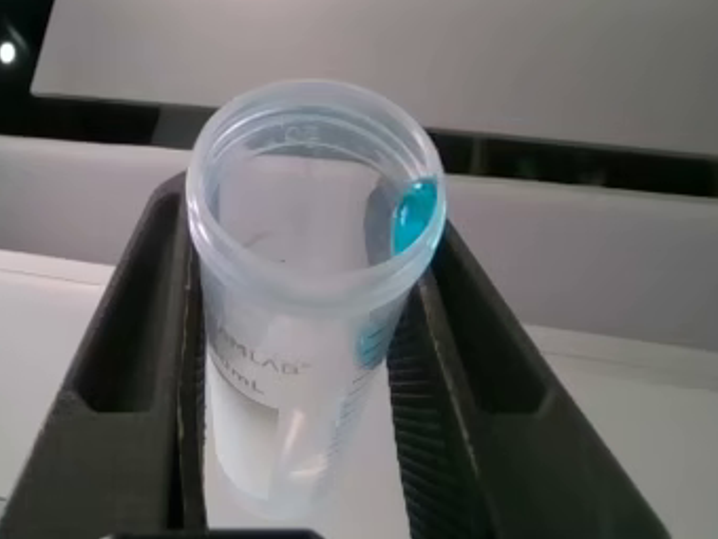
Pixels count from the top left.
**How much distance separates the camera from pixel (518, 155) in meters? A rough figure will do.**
~1.51 metres

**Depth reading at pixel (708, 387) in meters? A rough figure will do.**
~0.81 metres

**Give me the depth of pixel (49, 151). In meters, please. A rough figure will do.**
~1.03 metres

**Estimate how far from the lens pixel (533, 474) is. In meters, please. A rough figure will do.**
~0.08 metres

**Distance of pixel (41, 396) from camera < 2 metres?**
Yes

